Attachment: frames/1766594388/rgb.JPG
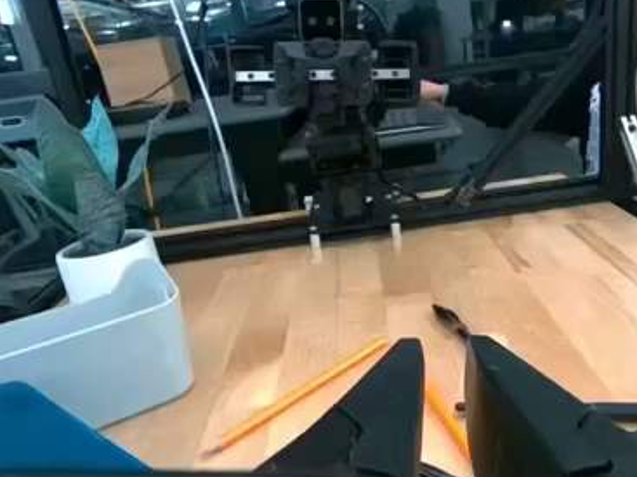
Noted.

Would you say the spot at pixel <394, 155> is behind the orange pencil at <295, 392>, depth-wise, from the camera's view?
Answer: yes
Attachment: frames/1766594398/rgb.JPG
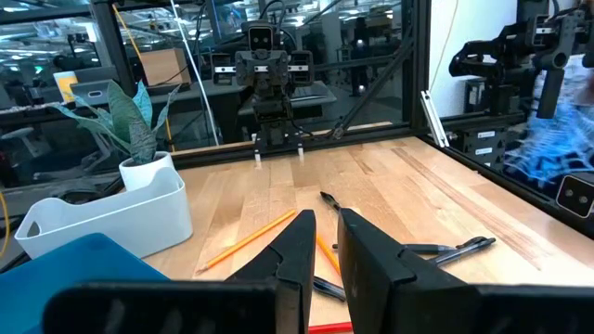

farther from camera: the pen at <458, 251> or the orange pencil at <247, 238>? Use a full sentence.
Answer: For the pen at <458, 251> versus the orange pencil at <247, 238>, the deeper object is the orange pencil.
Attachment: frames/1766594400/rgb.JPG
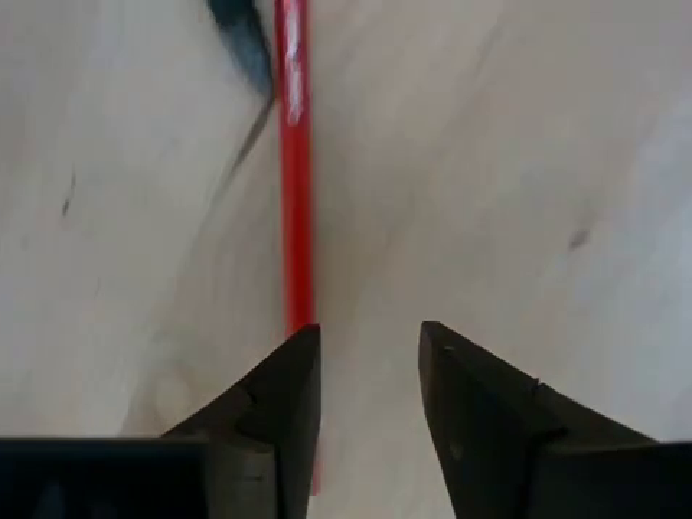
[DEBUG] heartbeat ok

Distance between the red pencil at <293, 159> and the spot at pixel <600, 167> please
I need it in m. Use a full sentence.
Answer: In the real scene, the red pencil at <293, 159> and the spot at pixel <600, 167> are separated by 0.077 metres, point to point.
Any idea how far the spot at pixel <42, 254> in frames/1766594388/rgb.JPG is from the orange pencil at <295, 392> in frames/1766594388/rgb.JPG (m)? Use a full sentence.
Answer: The segment joining the spot at pixel <42, 254> in frames/1766594388/rgb.JPG and the orange pencil at <295, 392> in frames/1766594388/rgb.JPG has a length of 2.873 metres.
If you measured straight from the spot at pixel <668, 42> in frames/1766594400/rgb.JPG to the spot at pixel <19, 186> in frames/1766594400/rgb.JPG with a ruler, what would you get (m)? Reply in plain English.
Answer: Straight-line distance, the spot at pixel <668, 42> in frames/1766594400/rgb.JPG to the spot at pixel <19, 186> in frames/1766594400/rgb.JPG: 0.160 metres.
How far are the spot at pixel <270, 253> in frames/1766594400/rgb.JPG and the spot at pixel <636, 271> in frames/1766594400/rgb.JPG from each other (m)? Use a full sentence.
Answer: The direct distance between the spot at pixel <270, 253> in frames/1766594400/rgb.JPG and the spot at pixel <636, 271> in frames/1766594400/rgb.JPG works out to 0.096 metres.
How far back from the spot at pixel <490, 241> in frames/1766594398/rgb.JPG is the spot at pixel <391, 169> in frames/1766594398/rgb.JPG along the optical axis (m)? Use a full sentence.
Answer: Relative to the spot at pixel <490, 241> in frames/1766594398/rgb.JPG, the spot at pixel <391, 169> in frames/1766594398/rgb.JPG is further back by 0.247 metres.
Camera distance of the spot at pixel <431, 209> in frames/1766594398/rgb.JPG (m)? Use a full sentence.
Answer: The camera sees the spot at pixel <431, 209> in frames/1766594398/rgb.JPG at a depth of 0.441 metres.
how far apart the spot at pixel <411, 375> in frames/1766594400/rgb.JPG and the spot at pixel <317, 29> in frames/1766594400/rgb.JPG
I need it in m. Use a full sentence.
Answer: The distance of the spot at pixel <411, 375> in frames/1766594400/rgb.JPG from the spot at pixel <317, 29> in frames/1766594400/rgb.JPG is about 0.090 metres.
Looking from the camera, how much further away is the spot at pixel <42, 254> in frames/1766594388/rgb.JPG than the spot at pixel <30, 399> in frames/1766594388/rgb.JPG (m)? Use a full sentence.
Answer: The depth of the spot at pixel <42, 254> in frames/1766594388/rgb.JPG exceeds that of the spot at pixel <30, 399> in frames/1766594388/rgb.JPG by 2.599 metres.
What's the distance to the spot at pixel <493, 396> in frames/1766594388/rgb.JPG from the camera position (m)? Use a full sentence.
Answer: Looking through the camera, the spot at pixel <493, 396> in frames/1766594388/rgb.JPG is about 0.077 metres away.
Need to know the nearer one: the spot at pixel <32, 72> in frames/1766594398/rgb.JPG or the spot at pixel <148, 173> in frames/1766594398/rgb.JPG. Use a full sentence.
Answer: Of the spot at pixel <32, 72> in frames/1766594398/rgb.JPG and the spot at pixel <148, 173> in frames/1766594398/rgb.JPG, the shallower in depth is the spot at pixel <148, 173> in frames/1766594398/rgb.JPG.
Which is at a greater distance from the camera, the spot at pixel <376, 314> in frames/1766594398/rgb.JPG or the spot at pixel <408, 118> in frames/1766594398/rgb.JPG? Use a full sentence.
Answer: Between the spot at pixel <376, 314> in frames/1766594398/rgb.JPG and the spot at pixel <408, 118> in frames/1766594398/rgb.JPG, the object deeper in the scene is the spot at pixel <408, 118> in frames/1766594398/rgb.JPG.
